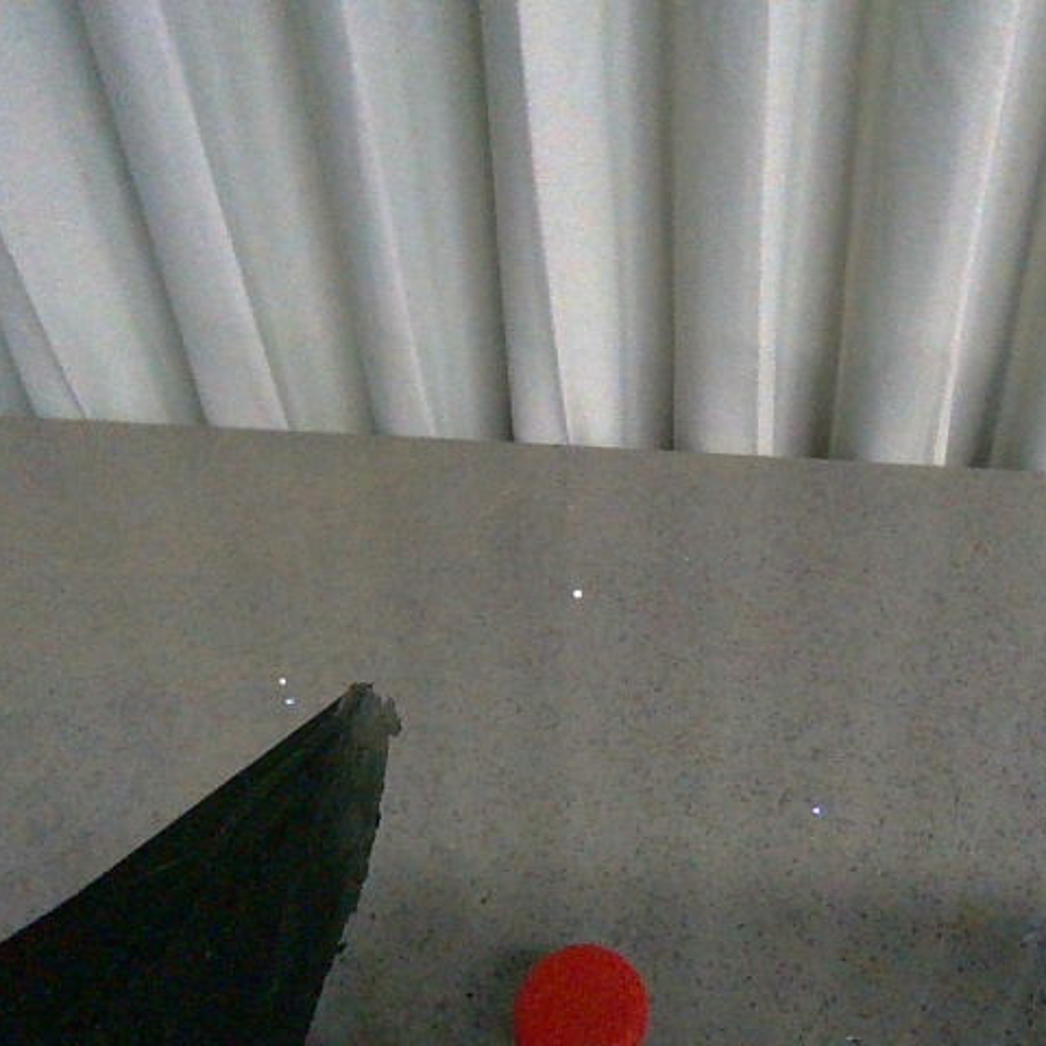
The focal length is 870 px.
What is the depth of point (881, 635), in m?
0.506
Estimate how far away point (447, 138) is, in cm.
59.9
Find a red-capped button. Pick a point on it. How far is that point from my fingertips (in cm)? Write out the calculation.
Where the fingertips would meet: pixel (729, 719), depth ≈ 10.2 cm
Red-capped button: pixel (582, 996), depth ≈ 24.3 cm
Ahead = object depth − fingertip depth = 24.3 − 10.2 = 14.1 cm
Right of the fingertips ≈ -2.9 cm
Down from the fingertips ≈ 10.8 cm
Straight-line distance = √(ahead² + right² + down²) = √(14.1² + (-2.9)² + 10.8²) = 18.0 cm
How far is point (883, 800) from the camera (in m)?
0.398
